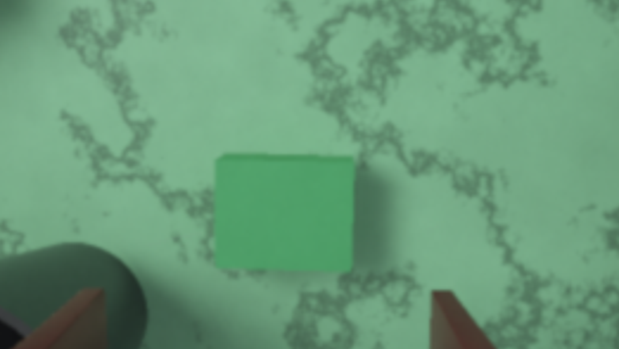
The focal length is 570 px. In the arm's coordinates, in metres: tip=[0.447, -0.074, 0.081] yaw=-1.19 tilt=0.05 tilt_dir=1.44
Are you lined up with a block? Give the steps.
Block: at (285, 212)
Spot straight below the gripper: (291, 241)
Gap right in the image: about -0.002 m
Gap up in the image: about 0.011 m
Image right, in the arm's axes = (cos(yaw), sin(yaw)) = (cos(-1.19), sin(-1.19)) = (0.372, -0.928)
Image up, in the arm's axes = (-sin(yaw), cos(yaw)) = (0.928, 0.372)
Move = gap right * image right + gap up * image up = -0.002 * (0.372, -0.928) + 0.011 * (0.928, 0.372) = (0.009, 0.006) m
Target = tip + move = (0.447, -0.074) + (0.009, 0.006) = (0.456, -0.068) m
Length of the move = sqrt(0.009^2 + 0.006^2) = 0.011 m
Lined up (within 0.02 m)? 0.011 < 0.02, so yes
